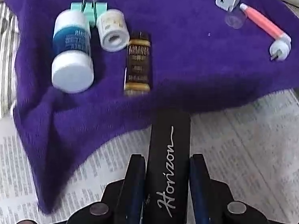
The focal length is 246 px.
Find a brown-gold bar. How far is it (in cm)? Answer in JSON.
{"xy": [138, 64], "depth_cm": 22.1}
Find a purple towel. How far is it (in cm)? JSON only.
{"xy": [182, 46], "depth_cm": 25.9}
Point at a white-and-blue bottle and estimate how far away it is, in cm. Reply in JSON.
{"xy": [72, 54], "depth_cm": 18.3}
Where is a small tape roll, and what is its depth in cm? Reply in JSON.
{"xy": [113, 30], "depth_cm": 21.8}
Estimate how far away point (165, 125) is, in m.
0.128
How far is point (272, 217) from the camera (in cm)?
16.7
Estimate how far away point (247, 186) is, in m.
0.182
